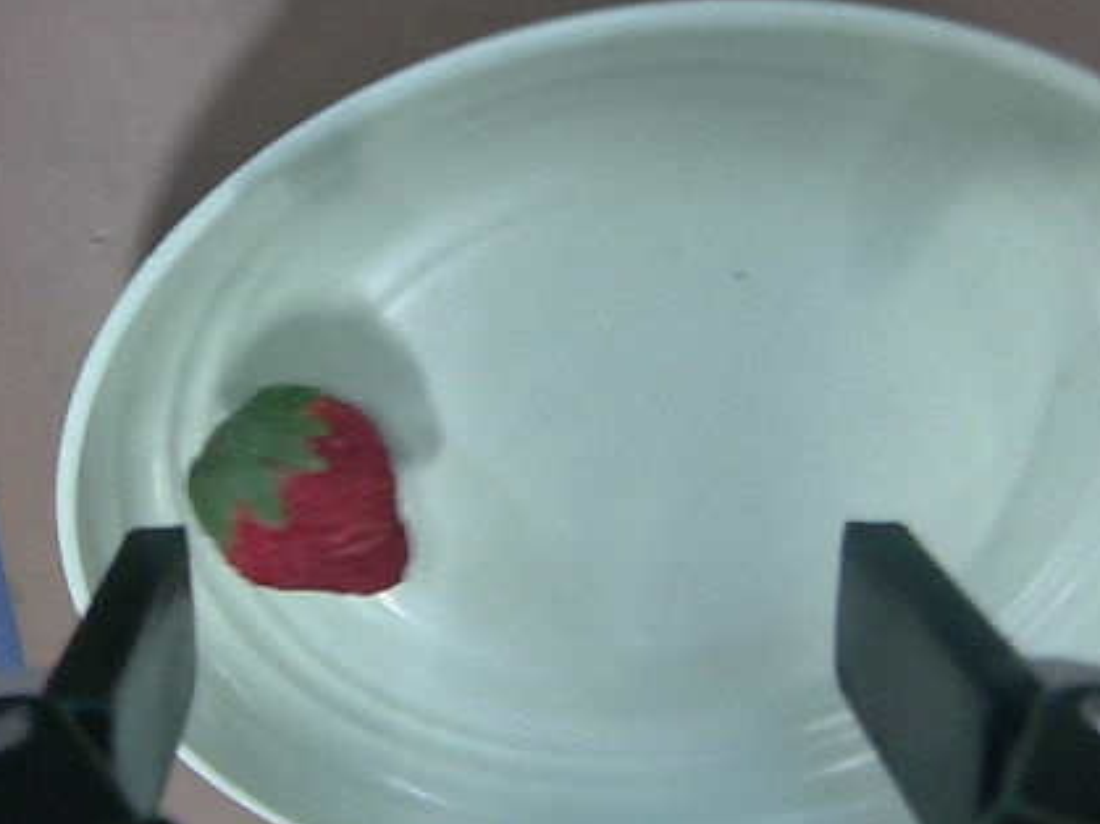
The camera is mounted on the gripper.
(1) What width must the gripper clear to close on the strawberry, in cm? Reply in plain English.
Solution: Probably around 3.4 centimeters.
